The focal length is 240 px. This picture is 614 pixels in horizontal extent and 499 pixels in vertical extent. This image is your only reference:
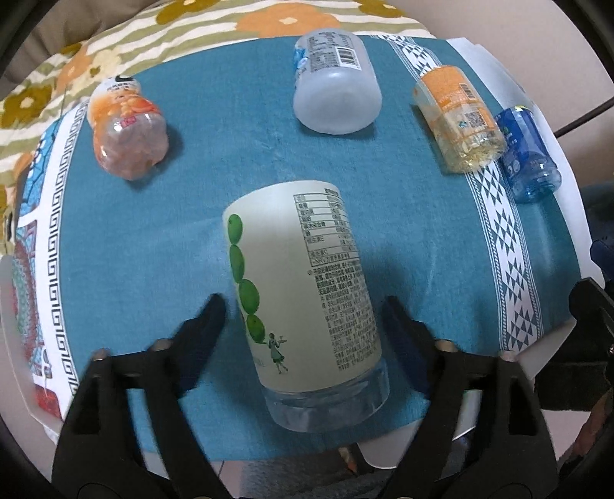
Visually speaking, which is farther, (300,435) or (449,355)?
(300,435)

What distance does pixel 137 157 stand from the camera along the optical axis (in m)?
0.13

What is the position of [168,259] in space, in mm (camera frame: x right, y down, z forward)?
(-94, 16, 143)

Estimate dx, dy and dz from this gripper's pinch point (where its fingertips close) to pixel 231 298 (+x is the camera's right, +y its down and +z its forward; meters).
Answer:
(-0.047, 0.005, 0.010)

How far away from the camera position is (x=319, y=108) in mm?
139

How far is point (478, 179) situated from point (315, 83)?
171 mm

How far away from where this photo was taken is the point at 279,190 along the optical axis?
0.09 metres

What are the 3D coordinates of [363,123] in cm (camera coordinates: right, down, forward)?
(4.1, -8.0, 15.3)

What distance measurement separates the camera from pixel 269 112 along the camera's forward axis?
0.17 m

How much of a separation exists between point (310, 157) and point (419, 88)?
4.62 inches

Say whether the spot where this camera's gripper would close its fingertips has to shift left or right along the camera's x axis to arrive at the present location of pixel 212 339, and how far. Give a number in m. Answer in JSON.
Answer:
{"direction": "left", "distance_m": 0.038}

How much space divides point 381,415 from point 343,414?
0.284ft

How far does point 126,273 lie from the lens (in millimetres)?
137

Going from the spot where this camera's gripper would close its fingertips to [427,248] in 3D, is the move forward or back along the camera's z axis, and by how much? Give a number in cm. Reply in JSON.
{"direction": "forward", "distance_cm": 2.6}

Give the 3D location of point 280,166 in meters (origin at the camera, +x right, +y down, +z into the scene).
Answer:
(-0.018, -0.049, 0.162)

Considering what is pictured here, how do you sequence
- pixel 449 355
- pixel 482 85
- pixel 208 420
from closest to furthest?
pixel 449 355 < pixel 208 420 < pixel 482 85

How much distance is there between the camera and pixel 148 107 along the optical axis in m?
0.12

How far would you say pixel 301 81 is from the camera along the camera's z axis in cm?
12.6

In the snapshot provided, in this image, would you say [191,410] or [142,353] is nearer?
[142,353]

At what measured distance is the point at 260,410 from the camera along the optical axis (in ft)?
0.41

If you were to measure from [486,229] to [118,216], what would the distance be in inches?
12.26

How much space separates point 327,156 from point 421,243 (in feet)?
0.31

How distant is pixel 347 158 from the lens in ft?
0.55

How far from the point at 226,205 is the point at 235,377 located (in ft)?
0.38

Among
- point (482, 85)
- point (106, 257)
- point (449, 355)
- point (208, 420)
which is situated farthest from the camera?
point (482, 85)

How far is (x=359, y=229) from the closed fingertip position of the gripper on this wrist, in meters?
0.06

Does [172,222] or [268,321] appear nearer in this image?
[268,321]
